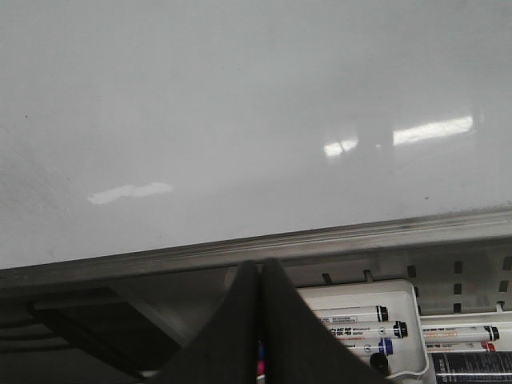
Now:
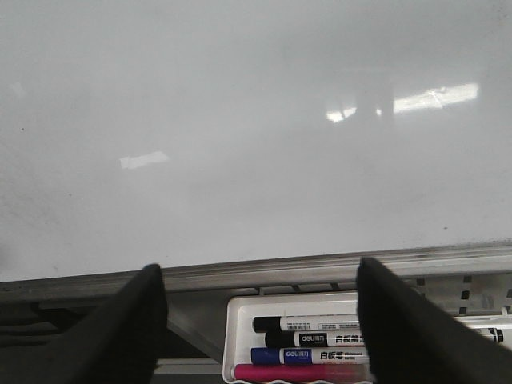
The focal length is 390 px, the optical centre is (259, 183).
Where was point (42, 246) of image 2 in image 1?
[40, 230]
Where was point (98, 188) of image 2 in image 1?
[95, 171]
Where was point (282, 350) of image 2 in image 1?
hidden
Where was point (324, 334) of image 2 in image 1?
hidden
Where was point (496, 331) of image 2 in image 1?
[491, 329]
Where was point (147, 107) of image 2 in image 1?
[144, 90]
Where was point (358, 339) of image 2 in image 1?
[351, 332]
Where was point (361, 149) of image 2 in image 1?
[344, 123]
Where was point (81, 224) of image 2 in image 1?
[78, 207]
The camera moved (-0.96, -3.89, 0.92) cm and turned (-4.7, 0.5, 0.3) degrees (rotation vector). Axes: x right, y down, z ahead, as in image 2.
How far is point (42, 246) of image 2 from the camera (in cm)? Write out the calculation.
Match in image 1: (40, 230)
Lens distortion: small
With the camera's turn undone = (40, 230) rotated by (4.7, -0.5, -0.3) degrees = (37, 199)
Shift in y = 199 - 246 = -47 px
Pixels from centre = 199 - 183 = 16 px
Depth = (focal length * move down - pixels from centre * move ahead) / shift = (390 * (-3.89) - 16 * 0.92) / (-47) = (-1517.1 - 14.72) / (-47) = -1531.82 / (-47) = 32.6 cm
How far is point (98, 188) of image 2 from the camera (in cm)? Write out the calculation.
Match in image 1: (95, 171)
Lens distortion: small
With the camera's turn undone = (95, 171) rotated by (4.7, -0.5, -0.3) degrees = (90, 140)
Shift in y = 140 - 188 = -48 px
Pixels from centre = 140 - 183 = -43 px
Depth = (focal length * move down - pixels from centre * move ahead) / shift = (390 * (-3.89) - (-43) * 0.92) / (-48) = (-1517.1 - (-39.56)) / (-48) = -1477.54 / (-48) = 30.8 cm
